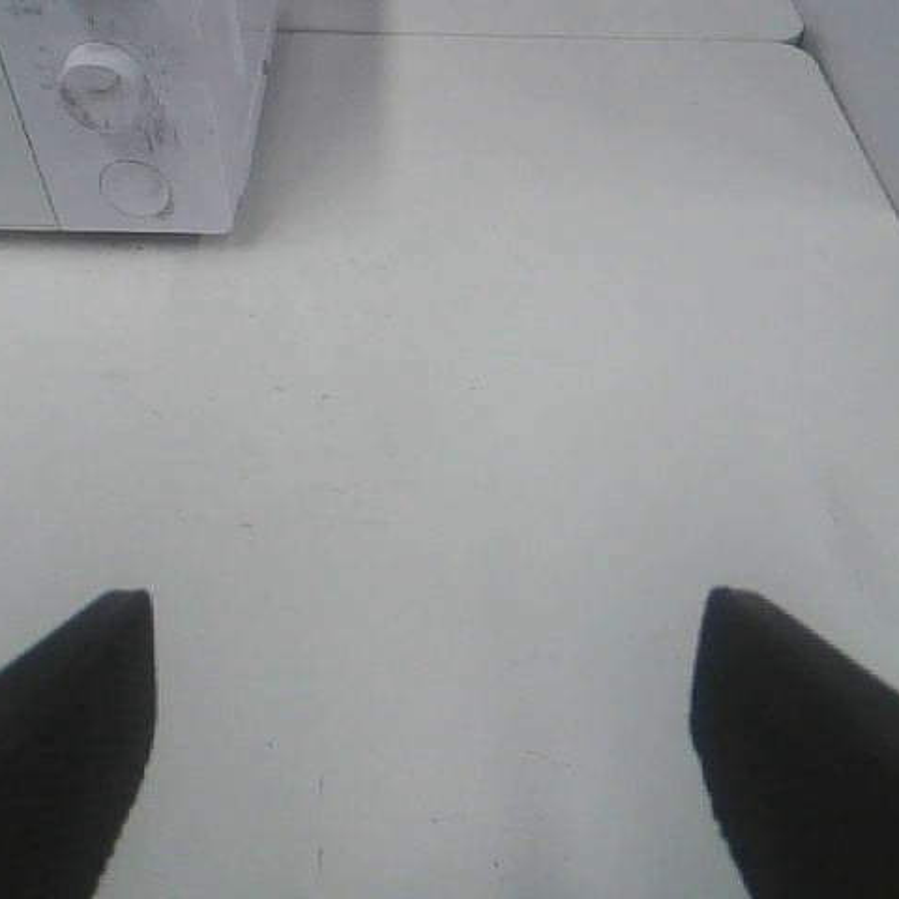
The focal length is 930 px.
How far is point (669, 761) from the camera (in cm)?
34.5
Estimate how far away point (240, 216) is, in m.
0.544
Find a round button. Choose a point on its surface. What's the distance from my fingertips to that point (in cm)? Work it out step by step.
Where the fingertips would meet: pixel (429, 655), depth ≈ 12.0 cm
Round button: pixel (135, 188), depth ≈ 48.6 cm
Ahead = object depth − fingertip depth = 48.6 − 12.0 = 36.6 cm
Right of the fingertips ≈ -15.1 cm
Down from the fingertips ≈ -14.7 cm
Total distance = √(ahead² + right² + down²) = √(36.6² + (-15.1)² + (-14.7)²) = 42.2 cm
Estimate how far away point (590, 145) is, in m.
0.600
